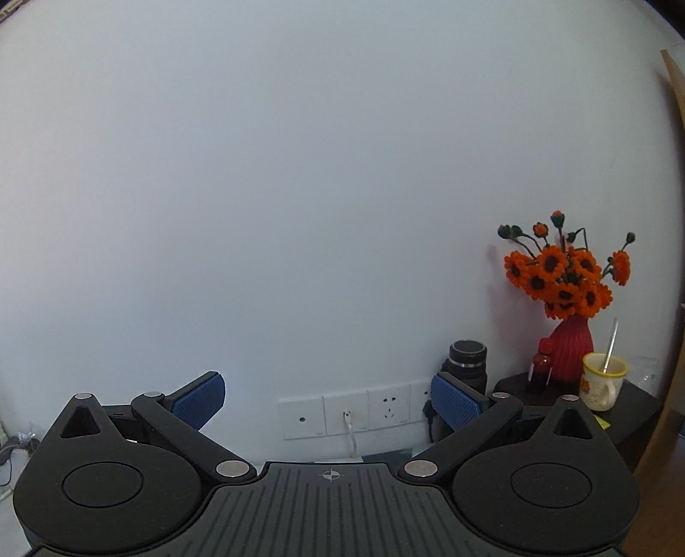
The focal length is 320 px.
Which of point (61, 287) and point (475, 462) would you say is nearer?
point (475, 462)

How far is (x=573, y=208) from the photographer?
50.2 centimetres

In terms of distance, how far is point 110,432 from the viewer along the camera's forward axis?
62 mm

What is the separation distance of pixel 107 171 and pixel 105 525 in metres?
0.613

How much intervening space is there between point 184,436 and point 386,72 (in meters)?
0.588

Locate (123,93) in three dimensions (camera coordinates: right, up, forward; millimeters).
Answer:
(-379, 375, 424)

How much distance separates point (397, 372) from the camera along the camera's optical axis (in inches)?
22.25

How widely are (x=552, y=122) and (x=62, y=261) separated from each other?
3.406ft

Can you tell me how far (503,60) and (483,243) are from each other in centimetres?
39.7

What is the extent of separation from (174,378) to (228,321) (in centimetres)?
16.4

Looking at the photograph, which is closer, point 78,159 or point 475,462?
point 475,462

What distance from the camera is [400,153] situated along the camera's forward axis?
48.9cm

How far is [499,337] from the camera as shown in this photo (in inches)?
22.47

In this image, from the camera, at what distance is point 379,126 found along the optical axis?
477 mm

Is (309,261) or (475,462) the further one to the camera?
(309,261)

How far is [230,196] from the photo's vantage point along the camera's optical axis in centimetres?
48.9

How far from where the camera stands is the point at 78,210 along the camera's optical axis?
18.27 inches

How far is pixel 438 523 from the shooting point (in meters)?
0.042

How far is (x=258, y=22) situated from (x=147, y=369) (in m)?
0.683

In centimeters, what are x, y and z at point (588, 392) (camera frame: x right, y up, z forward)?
(45.9, -17.1, 40.2)

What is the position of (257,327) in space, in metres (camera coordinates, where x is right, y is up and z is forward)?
(-0.115, -0.055, 0.533)
